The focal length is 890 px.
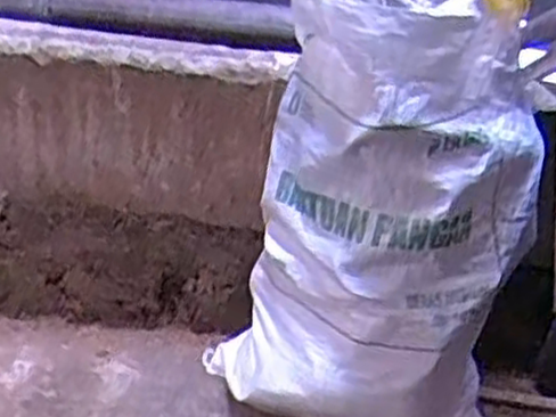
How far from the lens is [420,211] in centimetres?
76.8

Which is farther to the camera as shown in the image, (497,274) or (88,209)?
(88,209)

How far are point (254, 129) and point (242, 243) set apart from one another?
0.480 ft

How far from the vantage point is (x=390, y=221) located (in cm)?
77.0

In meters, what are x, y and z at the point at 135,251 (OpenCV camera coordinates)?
(-0.166, 0.050, 1.025)

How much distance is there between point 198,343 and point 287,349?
0.220 metres

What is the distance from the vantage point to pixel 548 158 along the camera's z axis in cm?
92.9

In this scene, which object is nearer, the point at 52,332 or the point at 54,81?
the point at 54,81

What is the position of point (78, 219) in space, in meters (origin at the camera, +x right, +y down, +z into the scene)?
(-0.229, 0.012, 1.008)

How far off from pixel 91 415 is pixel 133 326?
0.153 metres

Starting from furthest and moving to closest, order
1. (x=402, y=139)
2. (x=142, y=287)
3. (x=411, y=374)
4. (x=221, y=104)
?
1. (x=142, y=287)
2. (x=221, y=104)
3. (x=411, y=374)
4. (x=402, y=139)

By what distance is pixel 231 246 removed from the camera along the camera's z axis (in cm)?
102.8

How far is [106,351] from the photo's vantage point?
1020 mm

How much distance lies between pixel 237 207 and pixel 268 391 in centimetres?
23.4

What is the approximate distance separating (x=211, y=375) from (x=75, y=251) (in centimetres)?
21.4

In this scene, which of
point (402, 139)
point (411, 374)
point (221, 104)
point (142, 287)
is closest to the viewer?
point (402, 139)

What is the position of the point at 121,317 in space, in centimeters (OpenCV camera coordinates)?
(-18.4, 12.8, 103.8)

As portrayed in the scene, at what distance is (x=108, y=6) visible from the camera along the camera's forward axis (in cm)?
106.8

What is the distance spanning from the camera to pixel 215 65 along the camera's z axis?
0.888 metres

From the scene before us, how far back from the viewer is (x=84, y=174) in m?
0.982

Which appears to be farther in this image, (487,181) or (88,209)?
(88,209)

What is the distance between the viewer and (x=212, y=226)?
1.021 metres

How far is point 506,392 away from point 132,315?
447mm
